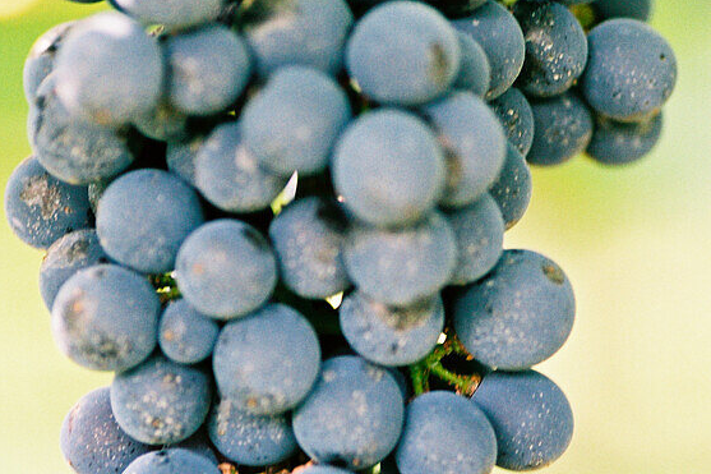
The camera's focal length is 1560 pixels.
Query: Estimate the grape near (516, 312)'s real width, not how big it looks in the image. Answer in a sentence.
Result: The width across the grape near (516, 312) works out to 1.6 centimeters.
